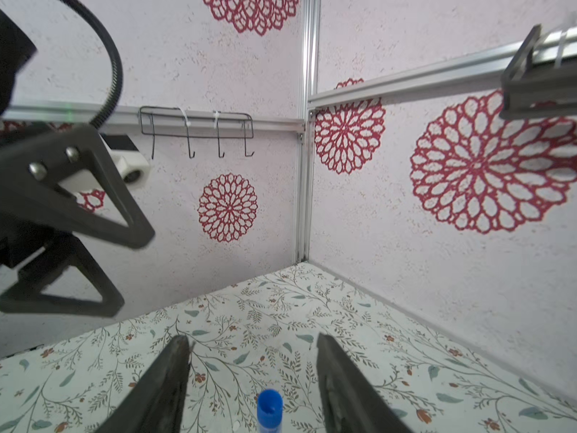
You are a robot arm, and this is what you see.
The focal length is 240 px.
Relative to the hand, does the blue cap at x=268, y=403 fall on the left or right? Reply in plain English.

With respect to the fingers, the blue cap at x=268, y=403 is located on the right.

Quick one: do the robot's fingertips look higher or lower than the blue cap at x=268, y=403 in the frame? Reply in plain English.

In the frame, the robot's fingertips appear higher than the blue cap at x=268, y=403.

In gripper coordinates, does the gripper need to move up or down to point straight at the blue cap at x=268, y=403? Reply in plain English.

To aim directly at the blue cap at x=268, y=403, the end effector must shift, in its own frame, down.

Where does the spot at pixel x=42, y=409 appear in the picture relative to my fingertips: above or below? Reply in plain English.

In the picture, the spot at pixel x=42, y=409 is below the fingertips.

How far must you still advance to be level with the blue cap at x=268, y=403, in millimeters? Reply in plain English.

In the gripper's forward direction, the gap from the tips to the blue cap at x=268, y=403 measures 18 millimetres.

